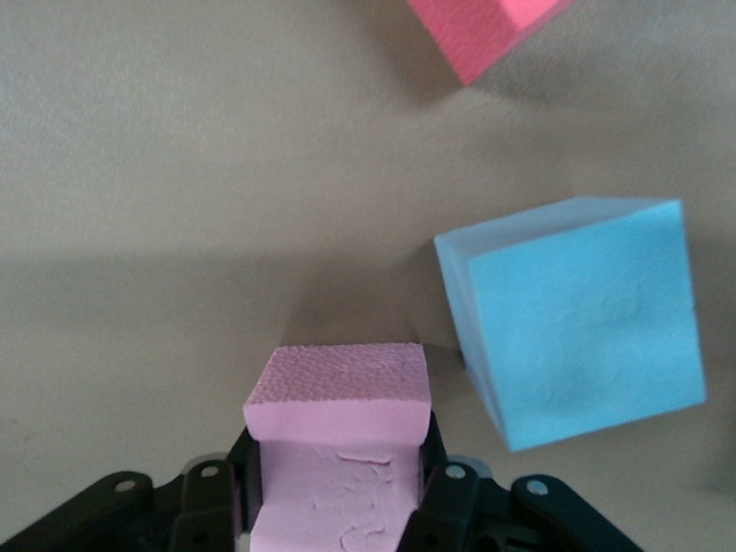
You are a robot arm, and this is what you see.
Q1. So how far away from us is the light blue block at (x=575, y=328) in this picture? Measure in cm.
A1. 11.9 cm

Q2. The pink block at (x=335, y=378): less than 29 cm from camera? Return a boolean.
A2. true

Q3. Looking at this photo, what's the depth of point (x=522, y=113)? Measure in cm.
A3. 16.6 cm

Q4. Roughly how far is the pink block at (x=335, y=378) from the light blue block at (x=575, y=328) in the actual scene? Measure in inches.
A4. 3.0 in

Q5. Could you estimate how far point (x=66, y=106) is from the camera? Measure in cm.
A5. 16.4 cm

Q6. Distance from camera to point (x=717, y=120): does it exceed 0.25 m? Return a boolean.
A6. false

